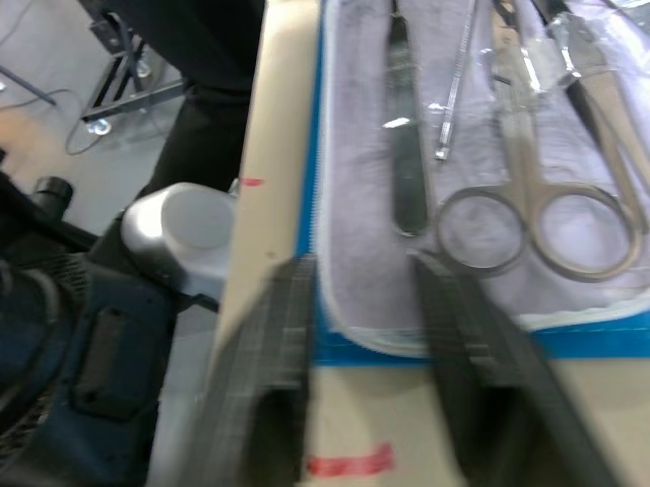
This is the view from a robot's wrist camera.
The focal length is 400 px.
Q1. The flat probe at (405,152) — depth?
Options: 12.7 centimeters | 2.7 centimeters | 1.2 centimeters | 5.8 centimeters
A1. 12.7 centimeters

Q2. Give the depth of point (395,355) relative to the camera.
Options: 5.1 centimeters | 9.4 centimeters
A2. 9.4 centimeters

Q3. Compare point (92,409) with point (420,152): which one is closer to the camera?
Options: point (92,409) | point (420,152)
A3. point (420,152)

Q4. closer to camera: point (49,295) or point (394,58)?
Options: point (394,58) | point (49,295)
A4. point (394,58)

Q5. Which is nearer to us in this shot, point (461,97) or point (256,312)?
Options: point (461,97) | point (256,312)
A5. point (256,312)

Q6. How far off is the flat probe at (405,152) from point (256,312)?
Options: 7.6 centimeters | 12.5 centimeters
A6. 7.6 centimeters

